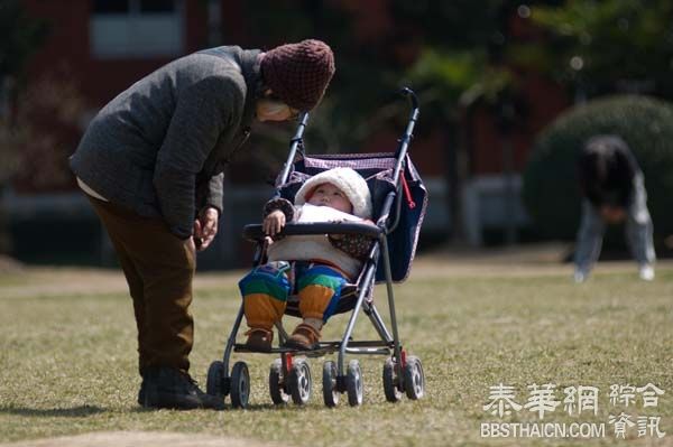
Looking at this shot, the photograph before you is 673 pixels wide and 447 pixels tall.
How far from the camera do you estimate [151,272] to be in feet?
52.6

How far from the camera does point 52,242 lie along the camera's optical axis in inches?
2579

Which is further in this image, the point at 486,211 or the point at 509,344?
the point at 486,211

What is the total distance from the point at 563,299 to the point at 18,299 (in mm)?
9597

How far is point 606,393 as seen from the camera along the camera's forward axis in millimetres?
16359

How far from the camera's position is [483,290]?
3531 centimetres

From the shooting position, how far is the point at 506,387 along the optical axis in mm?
17219

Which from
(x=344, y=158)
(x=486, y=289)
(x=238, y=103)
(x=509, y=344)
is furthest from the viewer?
(x=486, y=289)

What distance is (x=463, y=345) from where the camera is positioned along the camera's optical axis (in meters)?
22.4

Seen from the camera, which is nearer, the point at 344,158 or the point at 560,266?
the point at 344,158

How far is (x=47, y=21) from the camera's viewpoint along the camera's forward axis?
53750 millimetres

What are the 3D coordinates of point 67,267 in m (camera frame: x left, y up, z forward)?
(4.88, -0.79, 58.37)

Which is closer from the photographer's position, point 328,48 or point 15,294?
point 328,48

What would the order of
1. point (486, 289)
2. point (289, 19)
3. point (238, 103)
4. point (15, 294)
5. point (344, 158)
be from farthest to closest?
point (289, 19) → point (15, 294) → point (486, 289) → point (344, 158) → point (238, 103)

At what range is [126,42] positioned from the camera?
6575 cm

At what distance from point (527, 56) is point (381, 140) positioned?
7161 millimetres

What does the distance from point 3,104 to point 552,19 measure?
32.4 feet

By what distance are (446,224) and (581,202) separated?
671 inches

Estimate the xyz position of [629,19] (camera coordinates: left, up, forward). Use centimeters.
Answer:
(-513, 357, 5616)

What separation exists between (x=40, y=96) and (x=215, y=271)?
17.1 feet

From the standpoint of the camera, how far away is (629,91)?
62344 mm

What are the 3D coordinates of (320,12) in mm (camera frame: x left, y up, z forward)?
(308, 3988, 60750)

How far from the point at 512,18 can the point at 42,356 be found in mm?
40141
